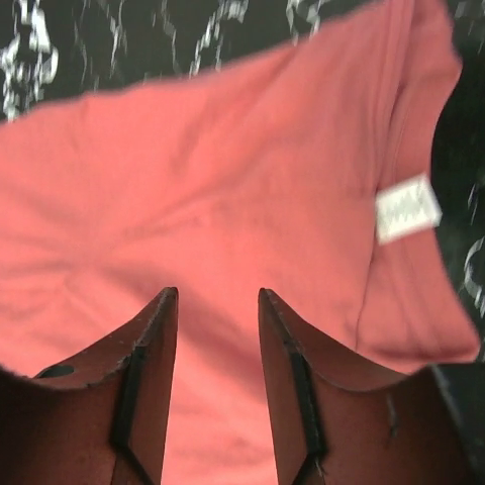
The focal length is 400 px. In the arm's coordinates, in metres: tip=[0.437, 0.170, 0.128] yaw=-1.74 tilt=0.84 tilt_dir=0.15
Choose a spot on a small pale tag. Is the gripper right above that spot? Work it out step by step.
Small pale tag: at (409, 209)
Where the gripper would land: (274, 263)
Error right in the image ≈ 0.077 m
Error up in the image ≈ 0.034 m
Image right, in the arm's axes = (cos(yaw), sin(yaw)) = (cos(-1.74), sin(-1.74)) = (-0.168, -0.986)
Image up, in the arm's axes = (-sin(yaw), cos(yaw)) = (0.986, -0.168)
Move = error right × image right + error up × image up = 0.077 × (-0.168, -0.986) + 0.034 × (0.986, -0.168) = (0.021, -0.082) m
Goal = tip + move = (0.437, 0.170) + (0.021, -0.082) = (0.458, 0.088) m
Distance to move = √(0.021² + (-0.082)²) = 0.085 m
Lined up (within 0.02 m)? 0.085 ≥ 0.02, so no
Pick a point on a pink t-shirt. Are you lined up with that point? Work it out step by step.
Pink t-shirt: at (229, 182)
Where the gripper would land: (274, 263)
Error right in the image ≈ -0.027 m
Error up in the image ≈ 0.051 m
Image right, in the arm's axes = (cos(yaw), sin(yaw)) = (cos(-1.74), sin(-1.74)) = (-0.168, -0.986)
Image up, in the arm's axes = (-sin(yaw), cos(yaw)) = (0.986, -0.168)
Move = error right × image right + error up × image up = -0.027 × (-0.168, -0.986) + 0.051 × (0.986, -0.168) = (0.055, 0.018) m
Goal = tip + move = (0.437, 0.170) + (0.055, 0.018) = (0.492, 0.188) m
Distance to move = √(0.055² + 0.018²) = 0.058 m
Lined up (within 0.02 m)? 0.058 ≥ 0.02, so no
